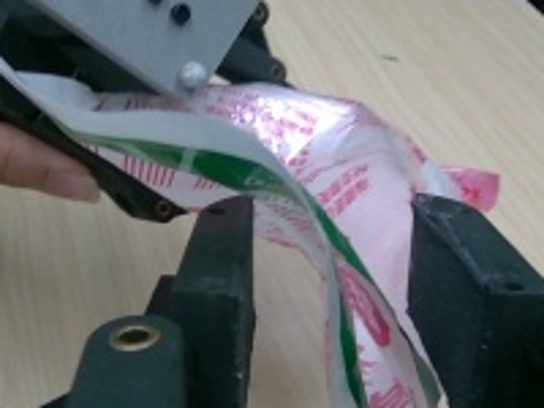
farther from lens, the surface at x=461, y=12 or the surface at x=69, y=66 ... surface at x=461, y=12
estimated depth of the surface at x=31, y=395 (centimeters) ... 25.1
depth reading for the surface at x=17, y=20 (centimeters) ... 15.7
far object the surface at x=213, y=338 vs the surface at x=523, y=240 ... surface at x=523, y=240
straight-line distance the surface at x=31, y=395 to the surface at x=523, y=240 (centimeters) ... 29.2
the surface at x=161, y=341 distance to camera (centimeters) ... 6.7
